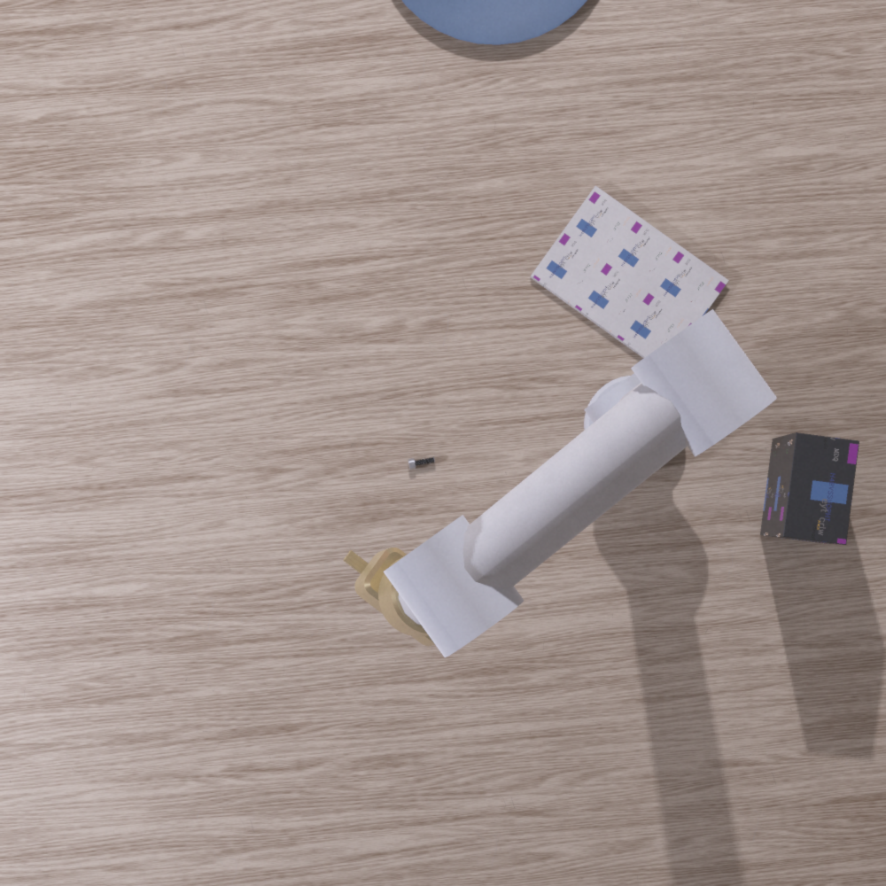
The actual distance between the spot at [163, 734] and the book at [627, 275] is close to 2 ft.
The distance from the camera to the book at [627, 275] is 8 ft.
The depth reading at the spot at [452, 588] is 6 ft.
